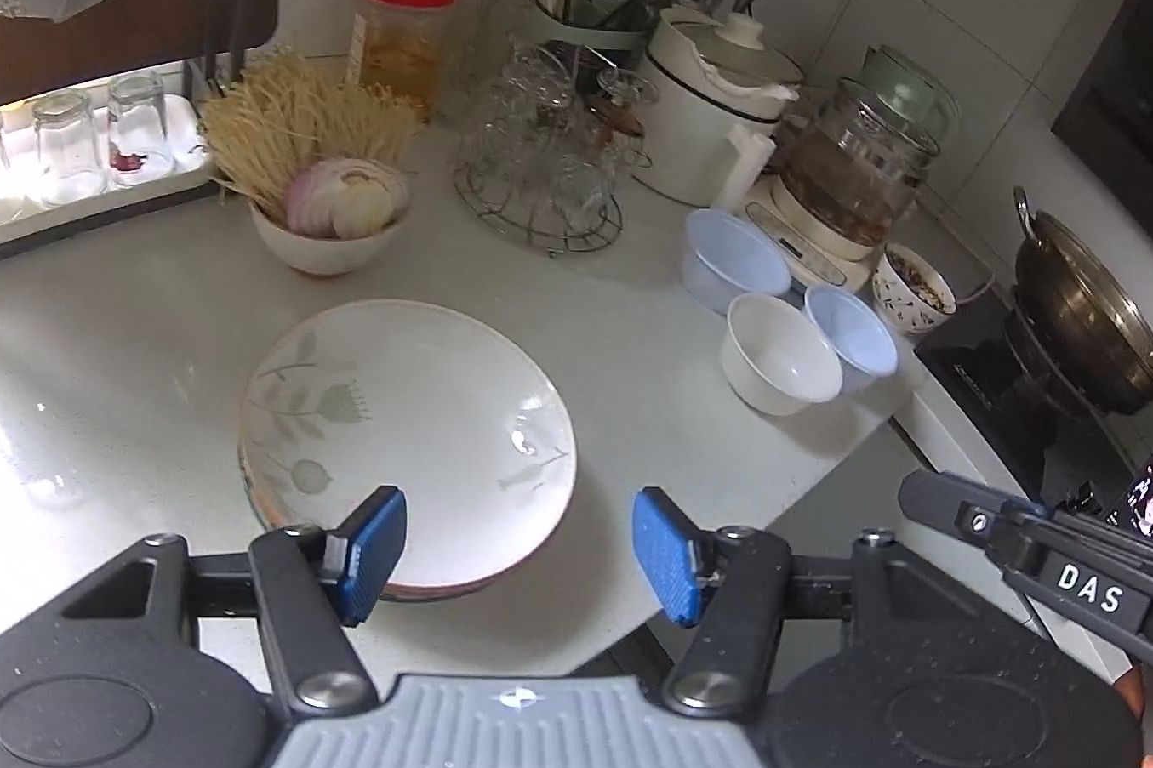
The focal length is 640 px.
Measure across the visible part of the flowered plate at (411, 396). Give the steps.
Actual size ≈ 18.7 cm
Edges: (263, 360), (553, 528)
Size in the image = √((553 − 263)² + (528 − 360)²) = 335 px
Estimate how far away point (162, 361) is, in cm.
36.7
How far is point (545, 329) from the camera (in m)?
0.50
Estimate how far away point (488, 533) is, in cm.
35.2
